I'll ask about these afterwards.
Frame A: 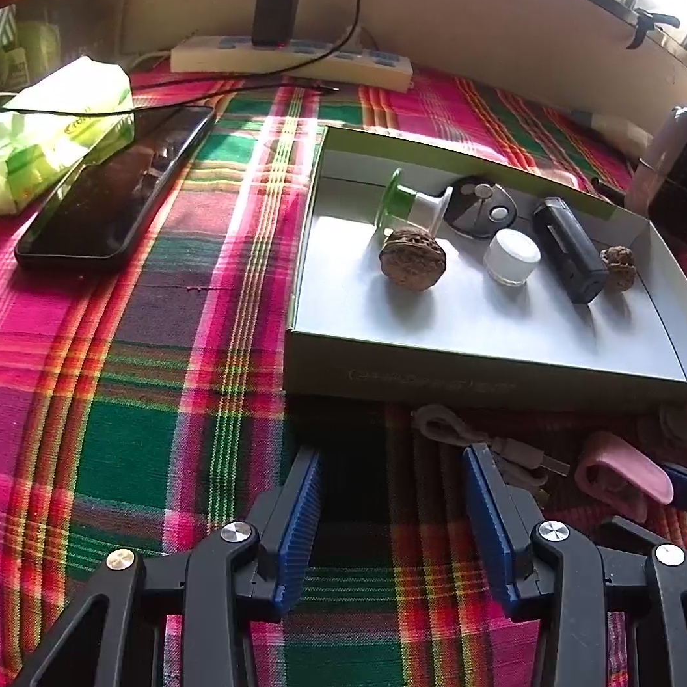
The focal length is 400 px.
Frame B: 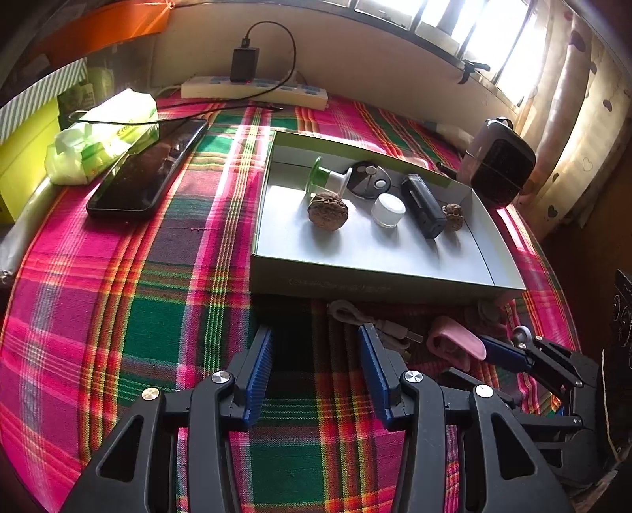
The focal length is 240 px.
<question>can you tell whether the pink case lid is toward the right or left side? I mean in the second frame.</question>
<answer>right</answer>
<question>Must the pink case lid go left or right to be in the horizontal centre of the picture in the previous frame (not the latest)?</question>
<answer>left</answer>
